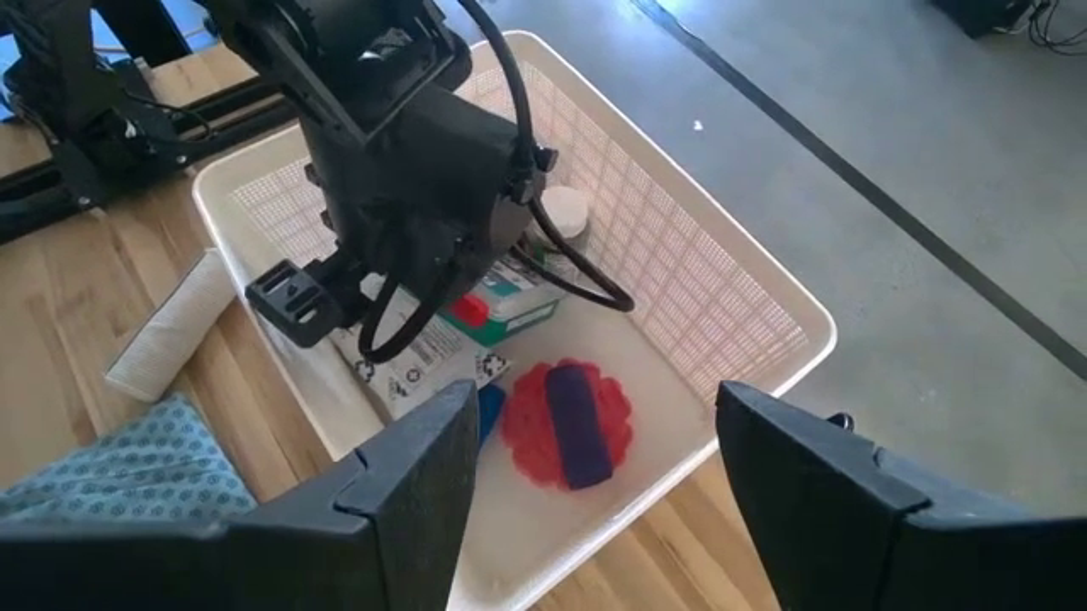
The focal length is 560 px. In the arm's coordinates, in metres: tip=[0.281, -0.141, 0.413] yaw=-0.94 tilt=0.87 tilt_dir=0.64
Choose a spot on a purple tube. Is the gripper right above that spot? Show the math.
Purple tube: at (574, 423)
Where the gripper would land: (566, 567)
Gap right in the image ≈ 0.008 m
Gap up in the image ≈ 0.113 m
Image right, in the arm's axes = (cos(yaw), sin(yaw)) = (cos(-0.94), sin(-0.94)) = (0.590, -0.808)
Image up, in the arm's axes = (-sin(yaw), cos(yaw)) = (0.808, 0.590)
Move = gap right × image right + gap up × image up = 0.008 × (0.590, -0.808) + 0.113 × (0.808, 0.590) = (0.096, 0.060) m
Goal = tip + move = (0.281, -0.141) + (0.096, 0.060) = (0.377, -0.081) m
Length of the move = √(0.096² + 0.060²) = 0.113 m
Lined up (within 0.02 m)? 0.113 ≥ 0.02, so no
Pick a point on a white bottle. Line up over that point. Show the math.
White bottle: at (564, 211)
Where the gripper would land: (566, 567)
Gap right in the image ≈ -0.001 m
Gap up in the image ≈ 0.293 m
Image right, in the arm's axes = (cos(yaw), sin(yaw)) = (cos(-0.94), sin(-0.94)) = (0.590, -0.808)
Image up, in the arm's axes = (-sin(yaw), cos(yaw)) = (0.808, 0.590)
Move = gap right × image right + gap up × image up = -0.001 × (0.590, -0.808) + 0.293 × (0.808, 0.590) = (0.236, 0.174) m
Goal = tip + move = (0.281, -0.141) + (0.236, 0.174) = (0.517, 0.033) m
Length of the move = √(0.236² + 0.174²) = 0.293 m
Lined up already (within 0.02 m)? 0.293 ≥ 0.02, so no
